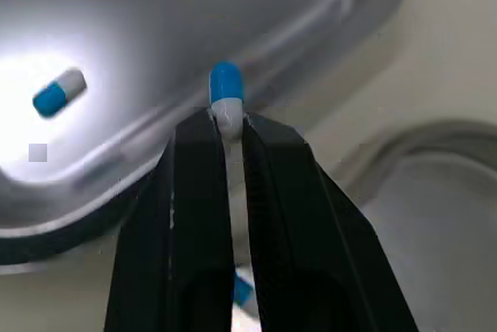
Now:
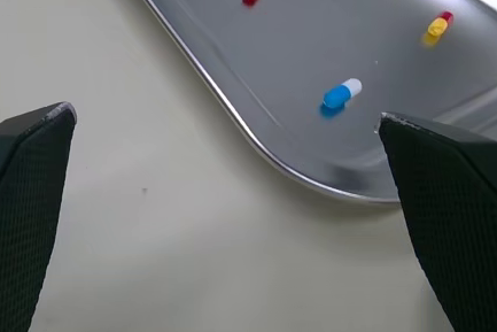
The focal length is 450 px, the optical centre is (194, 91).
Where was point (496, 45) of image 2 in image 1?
out of view
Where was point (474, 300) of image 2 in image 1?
on the gripper
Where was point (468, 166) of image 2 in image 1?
on the gripper
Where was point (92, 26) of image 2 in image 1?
out of view
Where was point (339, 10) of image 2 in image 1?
out of view
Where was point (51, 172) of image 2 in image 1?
on the gripper
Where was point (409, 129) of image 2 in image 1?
on the gripper
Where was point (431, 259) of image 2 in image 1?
on the gripper
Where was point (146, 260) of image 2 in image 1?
out of view
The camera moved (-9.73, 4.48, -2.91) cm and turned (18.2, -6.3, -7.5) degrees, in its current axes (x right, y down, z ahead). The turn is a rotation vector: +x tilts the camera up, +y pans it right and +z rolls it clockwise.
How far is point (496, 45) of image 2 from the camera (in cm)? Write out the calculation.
Match in image 1: out of view, so can't triangulate
Depth ≈ 23.0 cm
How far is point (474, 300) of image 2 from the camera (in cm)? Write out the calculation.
Match in image 1: it moves with the camera, so can't triangulate
Depth ≈ 6.9 cm
